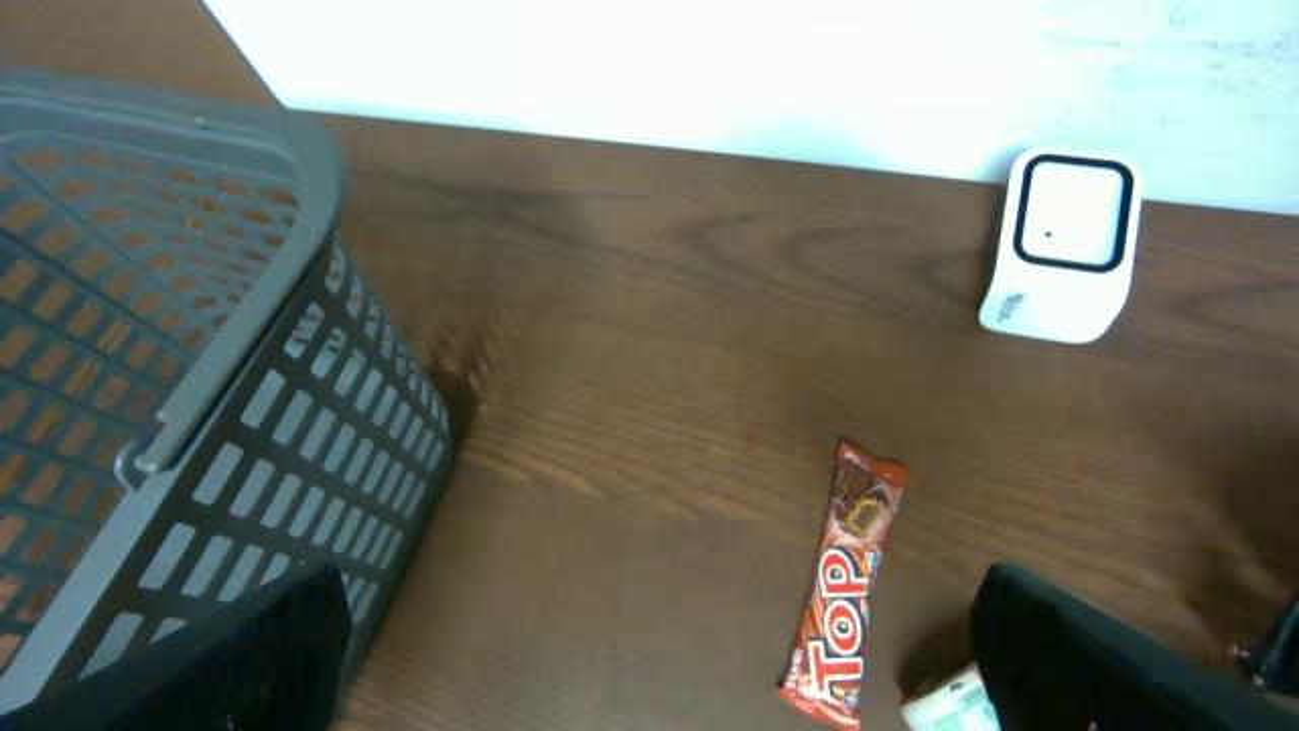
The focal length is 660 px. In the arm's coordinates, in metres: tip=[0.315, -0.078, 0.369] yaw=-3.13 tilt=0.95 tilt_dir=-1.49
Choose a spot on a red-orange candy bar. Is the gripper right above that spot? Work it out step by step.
Red-orange candy bar: at (827, 658)
Spot straight below the gripper: (705, 692)
Error right in the image ~ 0.077 m
Error up in the image ~ 0.018 m
Image right, in the arm's axes = (cos(yaw), sin(yaw)) = (cos(-3.13), sin(-3.13)) = (-1.000, -0.012)
Image up, in the arm's axes = (-sin(yaw), cos(yaw)) = (0.012, -1.000)
Move = error right * image right + error up * image up = 0.077 * (-1.000, -0.012) + 0.018 * (0.012, -1.000) = (-0.077, -0.019) m
Goal = tip + move = (0.315, -0.078) + (-0.077, -0.019) = (0.238, -0.097) m
Length of the move = sqrt((-0.077)**2 + (-0.019)**2) = 0.079 m
Lined up (within 0.02 m)? 0.079 >= 0.02, so no
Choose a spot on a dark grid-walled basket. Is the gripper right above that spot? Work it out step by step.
Dark grid-walled basket: at (228, 437)
Spot straight below the gripper: (705, 692)
Error right in the image ~ -0.194 m
Error up in the image ~ 0.088 m
Image right, in the arm's axes = (cos(yaw), sin(yaw)) = (cos(-3.13), sin(-3.13)) = (-1.000, -0.012)
Image up, in the arm's axes = (-sin(yaw), cos(yaw)) = (0.012, -1.000)
Move = error right * image right + error up * image up = -0.194 * (-1.000, -0.012) + 0.088 * (0.012, -1.000) = (0.195, -0.086) m
Goal = tip + move = (0.315, -0.078) + (0.195, -0.086) = (0.510, -0.164) m
Length of the move = sqrt(0.195**2 + (-0.086)**2) = 0.213 m
Lined up (within 0.02 m)? 0.213 >= 0.02, so no
